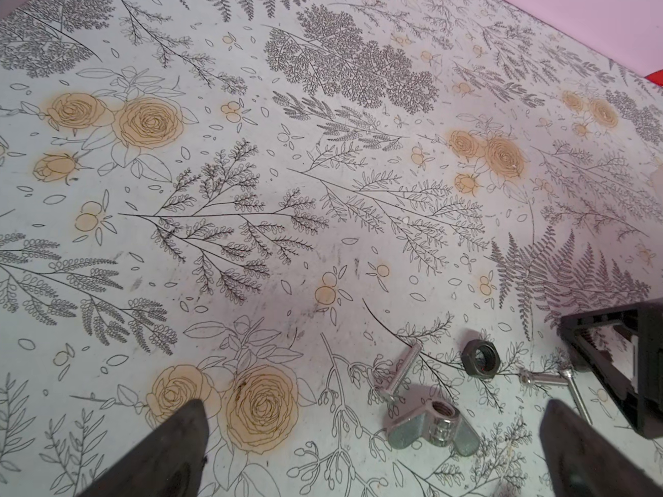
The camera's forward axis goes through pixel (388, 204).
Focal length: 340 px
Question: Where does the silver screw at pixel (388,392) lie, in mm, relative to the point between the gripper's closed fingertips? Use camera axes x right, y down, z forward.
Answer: (5, 43, 100)

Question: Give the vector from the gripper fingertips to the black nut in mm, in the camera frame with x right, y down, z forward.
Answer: (65, 33, 128)

